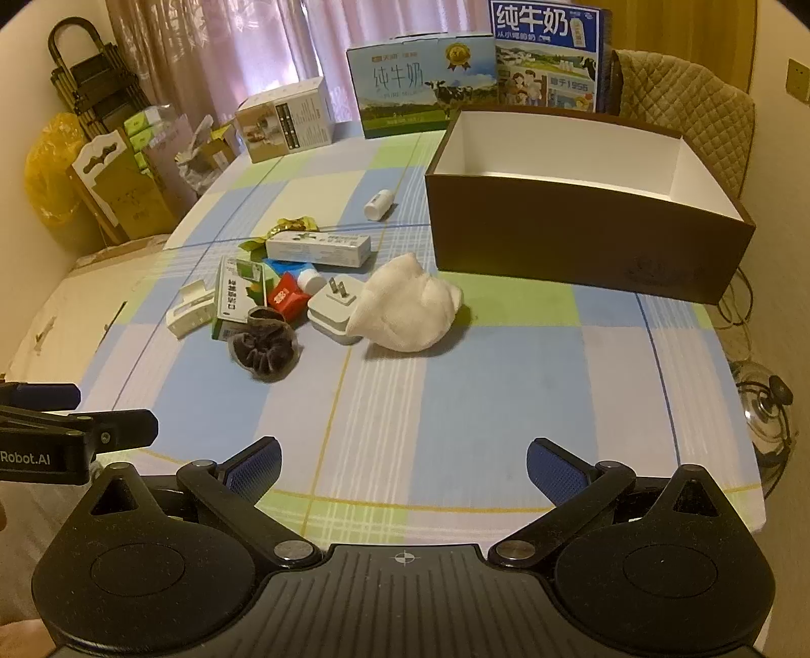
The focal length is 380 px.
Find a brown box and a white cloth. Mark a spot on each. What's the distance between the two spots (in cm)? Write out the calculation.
Brown box: pixel (535, 193), depth ≈ 30.5 cm
White cloth: pixel (406, 309), depth ≈ 32.3 cm
Gap across the image ≈ 15.8 cm
Depth gap = 32.3 - 30.5 = 1.8 cm
Distance = √(gap across the image² + depth gap²) = √(15.8² + 1.8²) = 15.9 cm
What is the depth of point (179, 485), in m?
0.08
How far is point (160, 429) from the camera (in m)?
0.33
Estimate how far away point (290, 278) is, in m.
0.41
